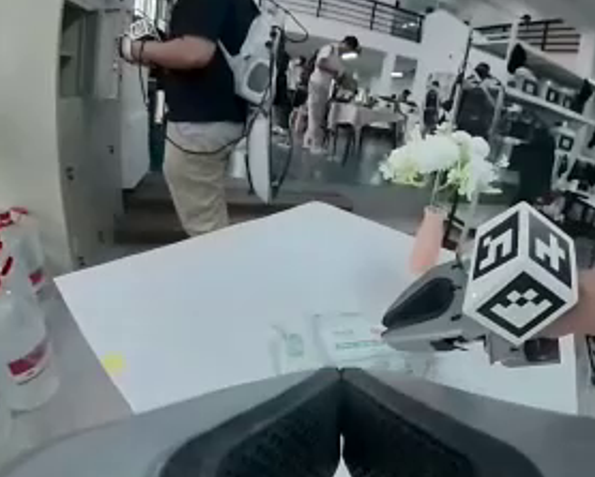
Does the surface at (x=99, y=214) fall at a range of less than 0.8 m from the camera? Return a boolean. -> false
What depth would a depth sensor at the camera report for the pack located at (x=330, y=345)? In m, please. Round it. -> 0.4 m
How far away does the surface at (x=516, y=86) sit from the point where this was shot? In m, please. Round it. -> 2.4 m
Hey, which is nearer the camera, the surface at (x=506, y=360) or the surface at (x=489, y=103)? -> the surface at (x=506, y=360)
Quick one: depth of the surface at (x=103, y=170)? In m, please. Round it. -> 1.7 m
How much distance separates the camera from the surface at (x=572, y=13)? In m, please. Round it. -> 2.4 m
